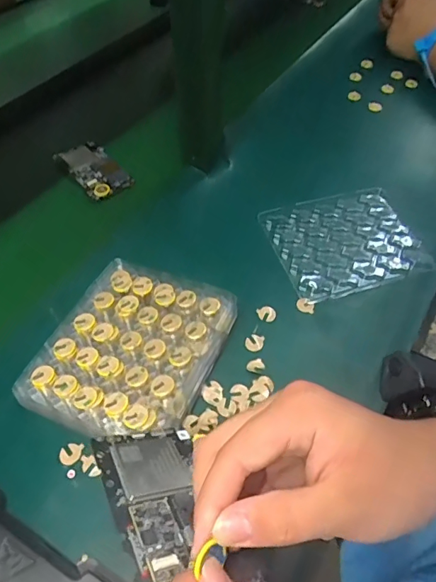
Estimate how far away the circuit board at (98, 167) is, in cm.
64.9
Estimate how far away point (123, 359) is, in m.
0.417
